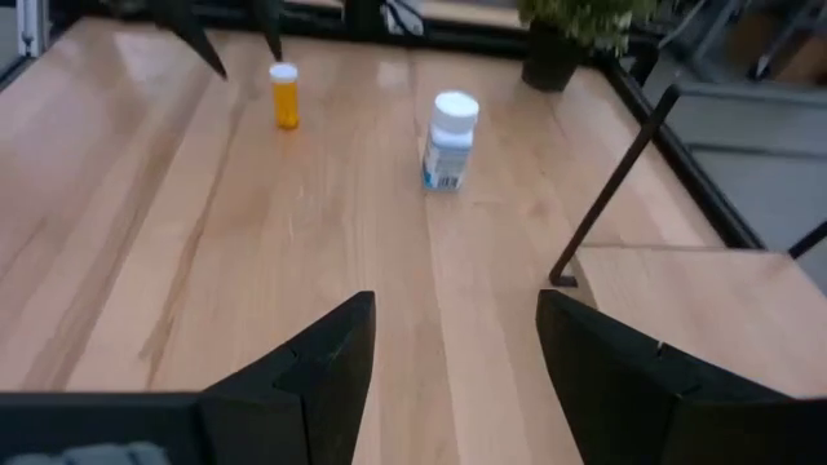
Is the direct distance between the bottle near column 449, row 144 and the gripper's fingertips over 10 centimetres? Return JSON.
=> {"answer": true}
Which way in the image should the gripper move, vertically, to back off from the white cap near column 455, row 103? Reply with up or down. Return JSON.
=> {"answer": "down"}
